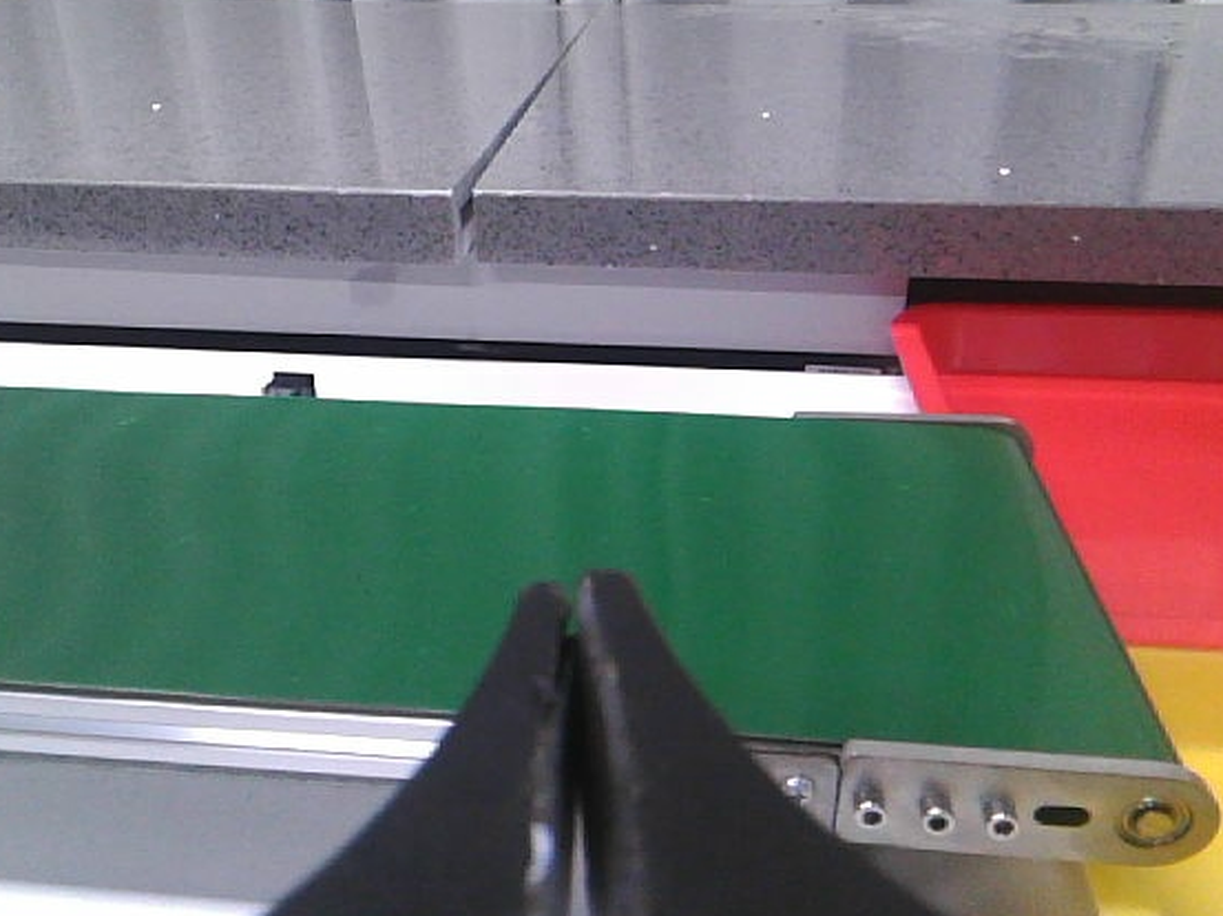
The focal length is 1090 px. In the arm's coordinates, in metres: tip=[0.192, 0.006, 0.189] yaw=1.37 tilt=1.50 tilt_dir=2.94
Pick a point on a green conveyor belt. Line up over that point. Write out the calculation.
Green conveyor belt: pixel (416, 538)
Going straight down, the gripper lands: below the image
Error right in the image ≈ -0.051 m
Error up in the image ≈ 0.177 m
Image right, in the arm's axes = (cos(yaw), sin(yaw)) = (cos(1.37), sin(1.37)) = (0.199, 0.980)
Image up, in the arm's axes = (-sin(yaw), cos(yaw)) = (-0.980, 0.199)
Move = error right × image right + error up × image up = -0.051 × (0.199, 0.980) + 0.177 × (-0.980, 0.199) = (-0.184, -0.015) m
New position = tip + move = (0.192, 0.006) + (-0.184, -0.015) = (0.008, -0.009) m
Distance to move = √((-0.184)² + (-0.015)²) = 0.185 m
Lined up before the move (within 0.02 m)? 0.185 ≥ 0.02, so no
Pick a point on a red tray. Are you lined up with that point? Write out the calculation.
Red tray: pixel (1106, 459)
Going straight down, the gripper lands: below the image
Error right in the image ≈ 0.227 m
Error up in the image ≈ 0.331 m
Image right, in the arm's axes = (cos(yaw), sin(yaw)) = (cos(1.37), sin(1.37)) = (0.199, 0.980)
Image up, in the arm's axes = (-sin(yaw), cos(yaw)) = (-0.980, 0.199)
Move = error right × image right + error up × image up = 0.227 × (0.199, 0.980) + 0.331 × (-0.980, 0.199) = (-0.279, 0.288) m
New position = tip + move = (0.192, 0.006) + (-0.279, 0.288) = (-0.087, 0.294) m
Distance to move = √((-0.279)² + 0.288²) = 0.401 m
Lined up (within 0.02 m)? 0.401 ≥ 0.02, so no
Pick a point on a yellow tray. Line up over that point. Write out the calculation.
Yellow tray: pixel (1213, 748)
Going straight down, the gripper lands: below the image
Error right in the image ≈ 0.184 m
Error up in the image ≈ 0.162 m
Image right, in the arm's axes = (cos(yaw), sin(yaw)) = (cos(1.37), sin(1.37)) = (0.199, 0.980)
Image up, in the arm's axes = (-sin(yaw), cos(yaw)) = (-0.980, 0.199)
Move = error right × image right + error up × image up = 0.184 × (0.199, 0.980) + 0.162 × (-0.980, 0.199) = (-0.122, 0.213) m
New position = tip + move = (0.192, 0.006) + (-0.122, 0.213) = (0.070, 0.219) m
Distance to move = √((-0.122)² + 0.213²) = 0.245 m
Lined up before the move (within 0.02 m)? 0.245 ≥ 0.02, so no
